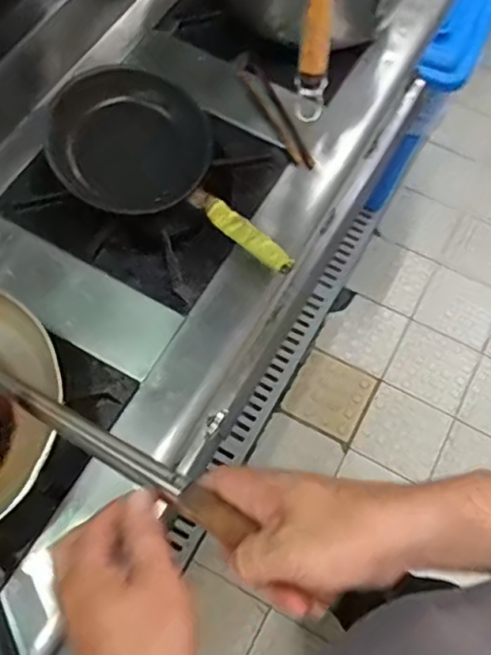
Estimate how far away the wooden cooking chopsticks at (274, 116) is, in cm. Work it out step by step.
Edge pixels: (241, 61), (311, 169)
True size ≈ 19.2 cm
Size in pixels = sqrt((311 - 241)^2 + (169 - 61)^2) = 129 px
Focal length ≈ 620 px
Depth = focal length * true size / size in pixels = 620 * 19.2 / 129 = 92.3 cm
